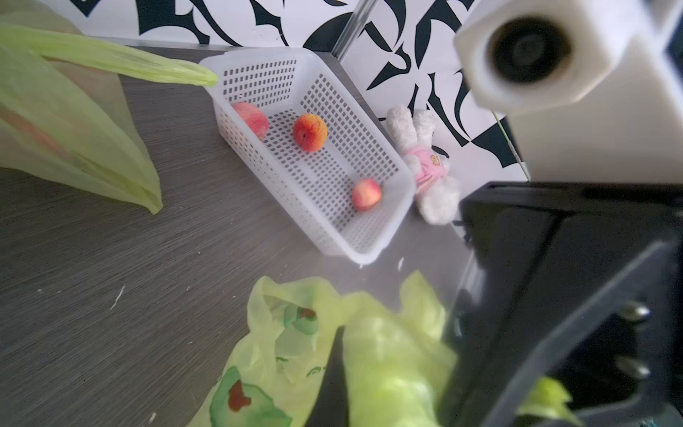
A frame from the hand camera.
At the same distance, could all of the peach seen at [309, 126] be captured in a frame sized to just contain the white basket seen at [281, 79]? yes
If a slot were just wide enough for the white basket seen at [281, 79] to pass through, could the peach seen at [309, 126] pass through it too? yes
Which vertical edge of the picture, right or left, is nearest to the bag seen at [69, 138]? left
